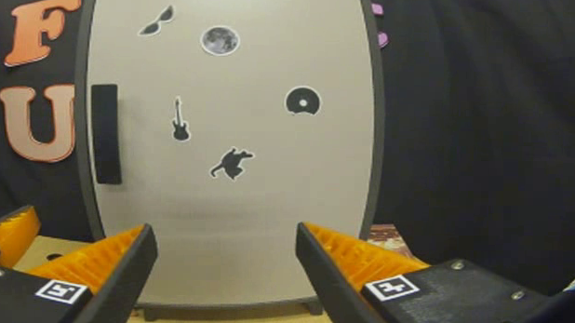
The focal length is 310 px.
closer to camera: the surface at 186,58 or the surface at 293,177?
surface at 186,58
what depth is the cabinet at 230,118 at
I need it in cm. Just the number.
32.7
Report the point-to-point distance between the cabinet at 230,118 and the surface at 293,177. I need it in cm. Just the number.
11.2
